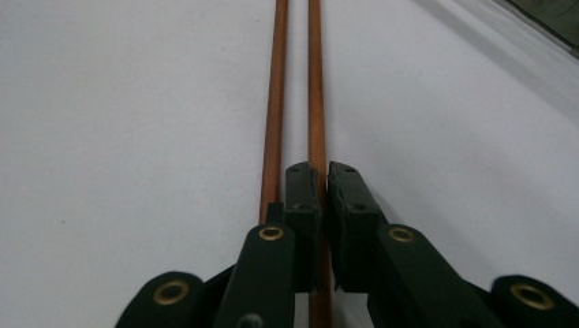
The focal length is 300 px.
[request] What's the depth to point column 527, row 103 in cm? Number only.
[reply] 12.2
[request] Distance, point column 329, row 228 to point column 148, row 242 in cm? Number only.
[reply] 6.8
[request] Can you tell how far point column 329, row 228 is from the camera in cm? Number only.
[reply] 8.3
